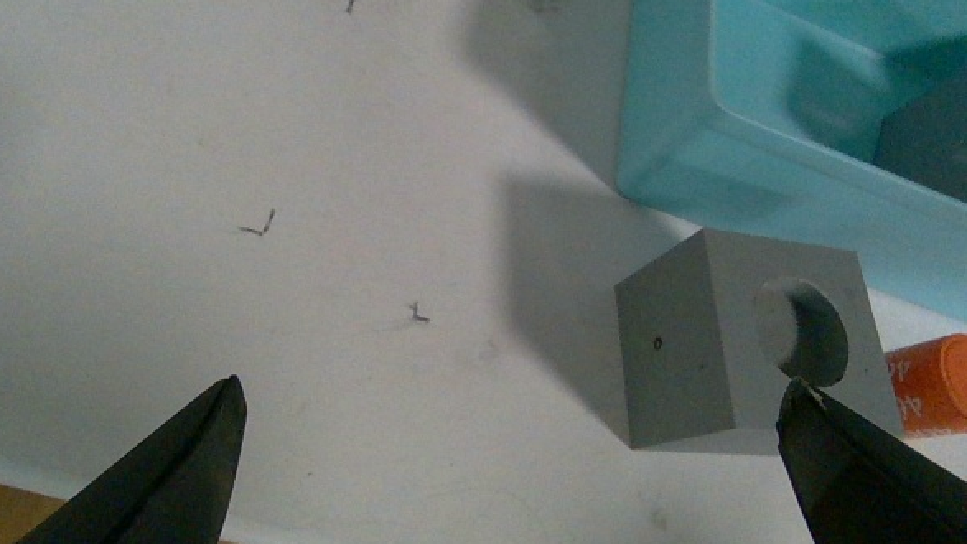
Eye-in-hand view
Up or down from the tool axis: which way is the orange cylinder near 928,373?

Move the gripper down.

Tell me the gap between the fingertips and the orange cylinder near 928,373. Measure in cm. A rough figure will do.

The gap is 31 cm.

